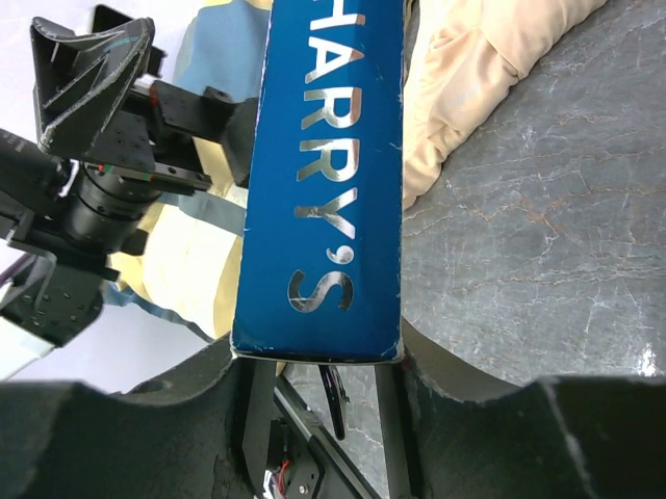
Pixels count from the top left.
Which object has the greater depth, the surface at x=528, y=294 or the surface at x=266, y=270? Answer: the surface at x=528, y=294
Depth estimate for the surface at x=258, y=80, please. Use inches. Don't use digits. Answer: twenty-one inches
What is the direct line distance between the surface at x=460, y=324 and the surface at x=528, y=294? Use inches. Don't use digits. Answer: three inches
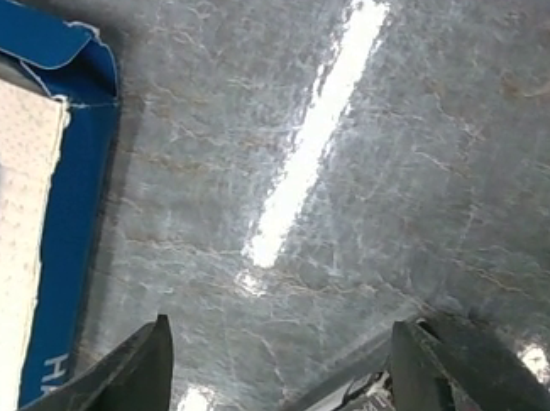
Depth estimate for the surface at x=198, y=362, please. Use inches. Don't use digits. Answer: ten inches
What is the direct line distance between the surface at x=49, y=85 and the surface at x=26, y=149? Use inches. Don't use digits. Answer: one inch
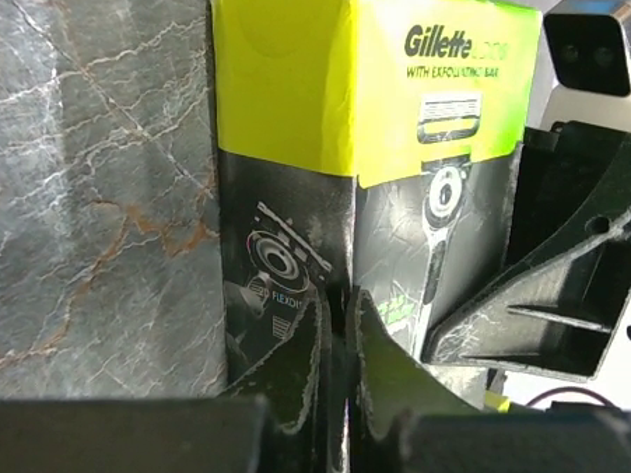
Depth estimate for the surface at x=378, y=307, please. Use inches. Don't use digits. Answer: six inches
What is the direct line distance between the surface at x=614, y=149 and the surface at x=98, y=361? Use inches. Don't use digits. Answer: eight inches
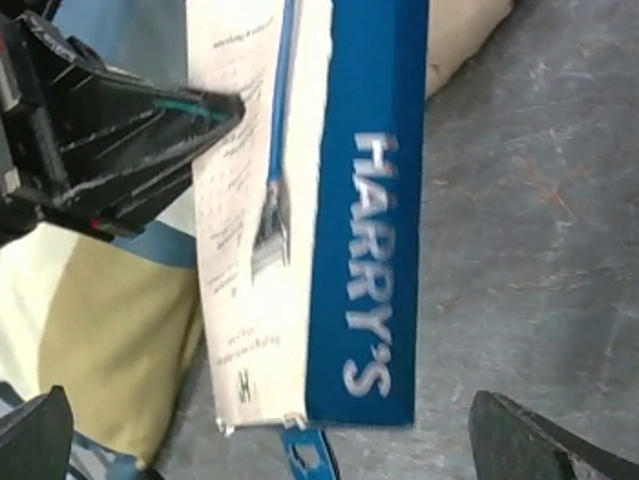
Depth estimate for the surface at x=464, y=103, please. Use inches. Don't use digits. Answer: eighteen inches
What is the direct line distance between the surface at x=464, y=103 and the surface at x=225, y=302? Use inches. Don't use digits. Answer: ten inches
